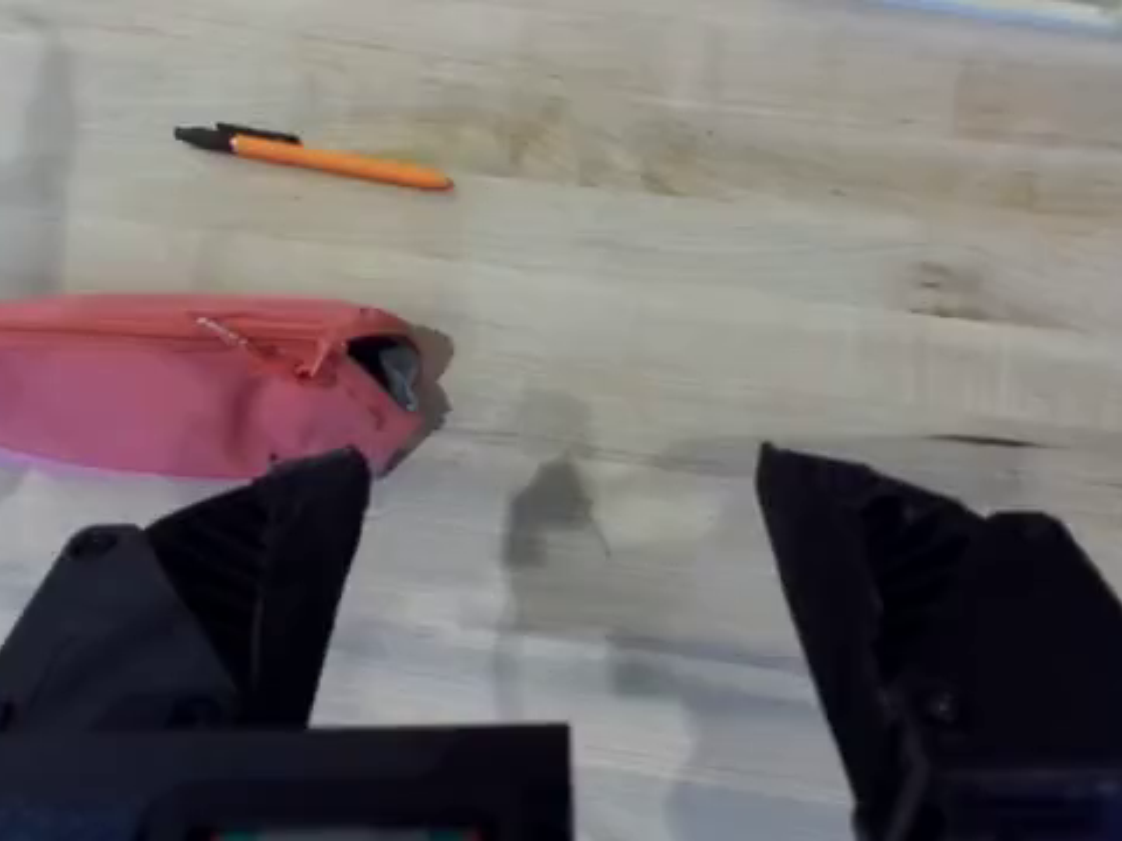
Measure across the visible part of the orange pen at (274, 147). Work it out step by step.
Physical size ≈ 14.5 cm
Edges: (176, 129), (447, 179)
Size in pixels = √((447 − 176)² + (179 − 129)²) = 276 px
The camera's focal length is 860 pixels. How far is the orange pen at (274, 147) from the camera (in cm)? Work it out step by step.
Depth = focal length × physical size / size in pixels = 860 × 14.5 / 276 = 45.2 cm
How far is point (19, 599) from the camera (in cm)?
43.3
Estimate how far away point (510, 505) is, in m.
0.421
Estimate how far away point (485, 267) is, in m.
0.433
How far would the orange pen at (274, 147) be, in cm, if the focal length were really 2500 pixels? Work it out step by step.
Depth = focal length × physical size / size in pixels = 2500 × 14.5 / 276 = 131.3 cm
